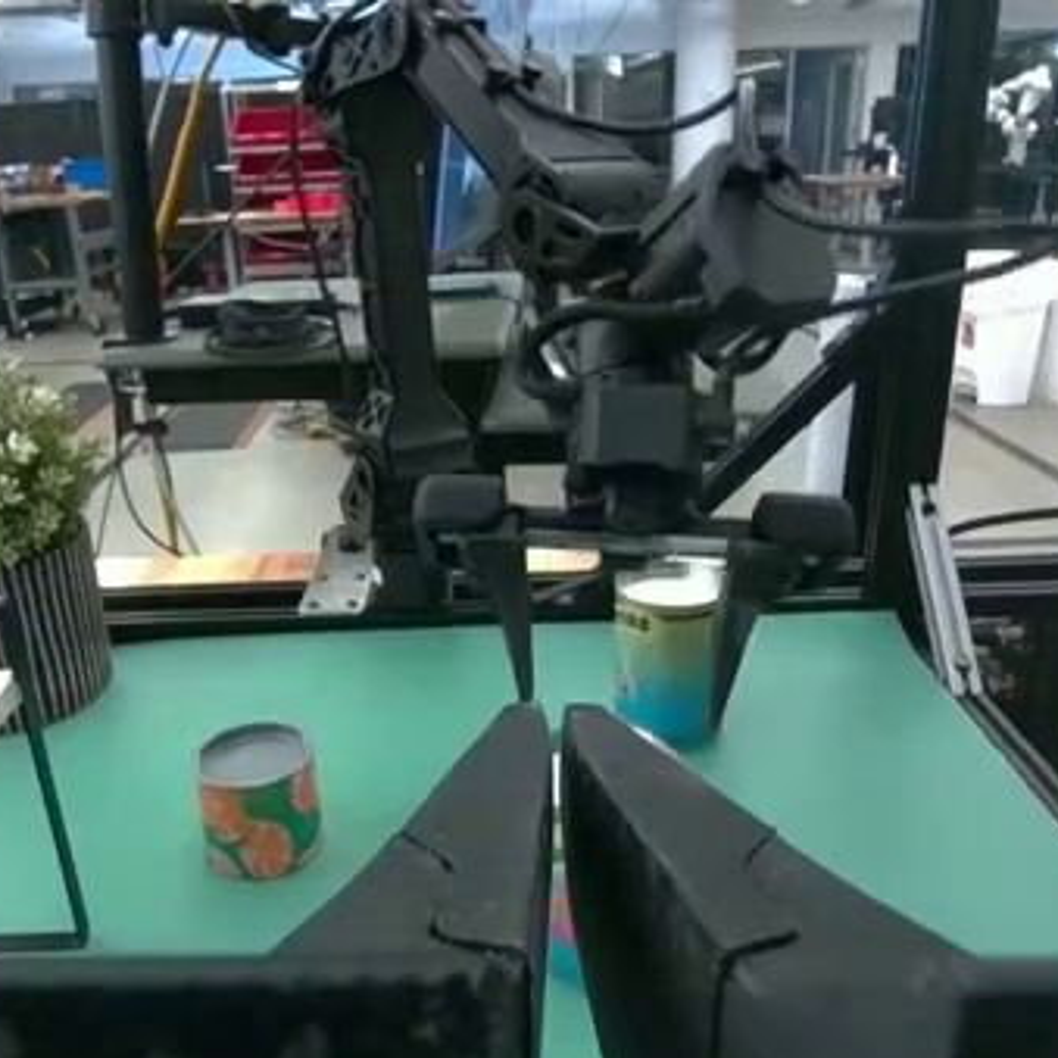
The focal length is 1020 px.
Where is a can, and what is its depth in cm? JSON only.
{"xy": [254, 763], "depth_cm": 52.1}
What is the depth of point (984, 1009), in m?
0.035
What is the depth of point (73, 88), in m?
4.949
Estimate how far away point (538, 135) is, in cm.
51.6
